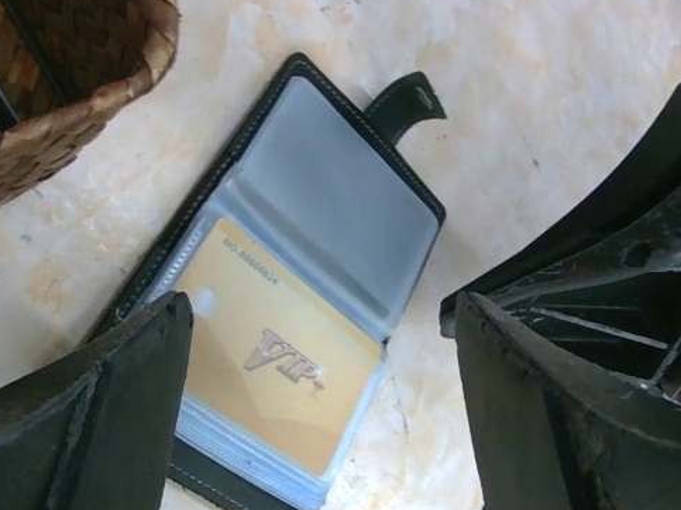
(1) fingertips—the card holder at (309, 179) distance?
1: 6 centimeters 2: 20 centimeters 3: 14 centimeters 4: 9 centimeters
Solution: 4: 9 centimeters
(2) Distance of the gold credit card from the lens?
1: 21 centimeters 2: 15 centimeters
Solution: 1: 21 centimeters
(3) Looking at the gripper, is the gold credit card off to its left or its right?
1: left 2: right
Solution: 1: left
